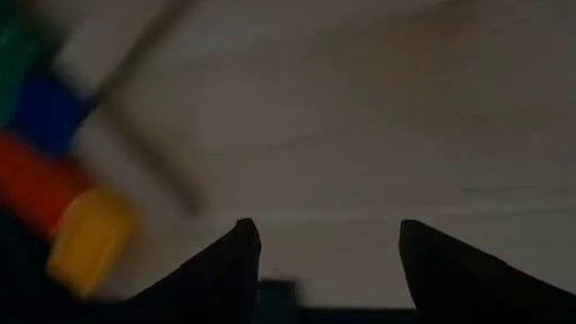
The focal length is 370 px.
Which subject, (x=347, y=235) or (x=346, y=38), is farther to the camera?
(x=347, y=235)

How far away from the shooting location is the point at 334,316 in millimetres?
212

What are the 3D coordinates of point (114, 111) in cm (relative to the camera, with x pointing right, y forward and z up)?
(-9.6, 20.6, 2.8)

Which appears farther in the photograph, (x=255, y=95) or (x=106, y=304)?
(x=106, y=304)

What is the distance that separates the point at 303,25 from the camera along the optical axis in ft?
0.526

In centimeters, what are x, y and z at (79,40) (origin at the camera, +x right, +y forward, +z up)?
(-10.1, 18.0, 5.9)

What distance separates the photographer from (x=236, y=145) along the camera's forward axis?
19.1 cm

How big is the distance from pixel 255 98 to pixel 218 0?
0.047 meters

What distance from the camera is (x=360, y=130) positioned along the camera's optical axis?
6.65 inches

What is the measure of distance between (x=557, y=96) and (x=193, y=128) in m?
0.166

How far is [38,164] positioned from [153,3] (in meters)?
0.116

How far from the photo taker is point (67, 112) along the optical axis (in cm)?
19.6

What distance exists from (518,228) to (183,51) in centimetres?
18.0

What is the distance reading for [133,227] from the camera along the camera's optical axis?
0.227m

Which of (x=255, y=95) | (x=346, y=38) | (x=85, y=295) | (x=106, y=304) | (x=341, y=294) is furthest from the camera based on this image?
(x=106, y=304)

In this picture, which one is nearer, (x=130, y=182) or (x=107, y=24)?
(x=107, y=24)

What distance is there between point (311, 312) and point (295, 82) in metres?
0.135

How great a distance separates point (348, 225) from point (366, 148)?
0.141 ft

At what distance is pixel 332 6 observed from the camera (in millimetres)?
154

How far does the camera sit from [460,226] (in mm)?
171

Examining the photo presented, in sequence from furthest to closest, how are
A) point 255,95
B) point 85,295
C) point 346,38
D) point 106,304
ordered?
point 106,304 → point 85,295 → point 255,95 → point 346,38

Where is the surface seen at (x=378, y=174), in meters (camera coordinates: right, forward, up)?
(0.044, 0.174, -0.006)

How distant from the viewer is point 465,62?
14.6cm
